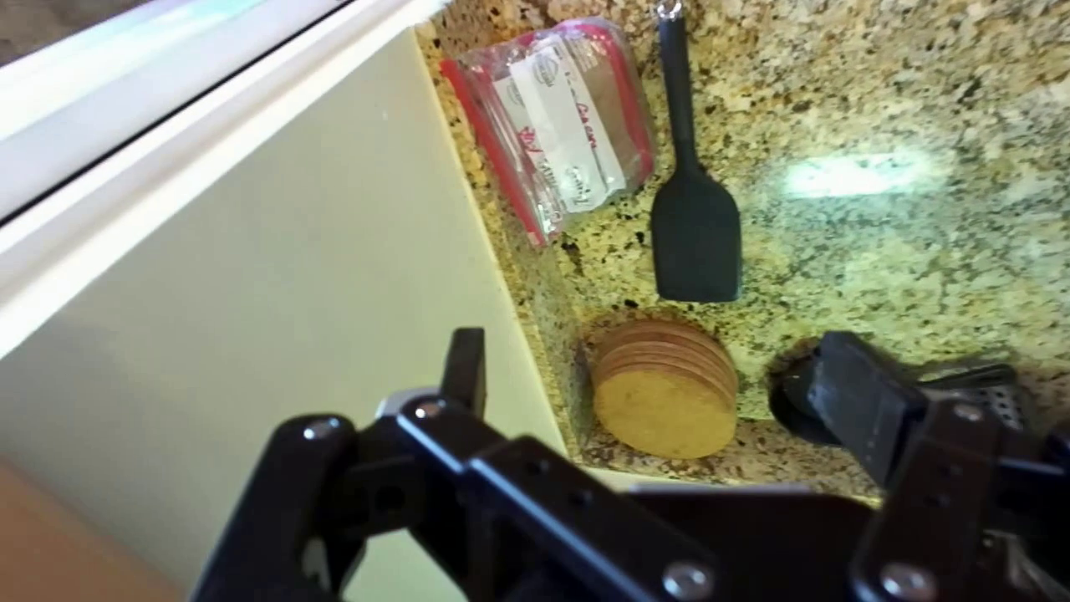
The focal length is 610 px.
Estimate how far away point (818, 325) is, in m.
0.707
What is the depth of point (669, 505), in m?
0.094
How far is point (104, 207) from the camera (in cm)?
34.1
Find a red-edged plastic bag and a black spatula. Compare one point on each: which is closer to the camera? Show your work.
Red-edged plastic bag: at (547, 90), depth: about 53.4 cm
Black spatula: at (696, 239), depth: about 66.6 cm
Depths: 53.4 < 66.6
Closer: red-edged plastic bag
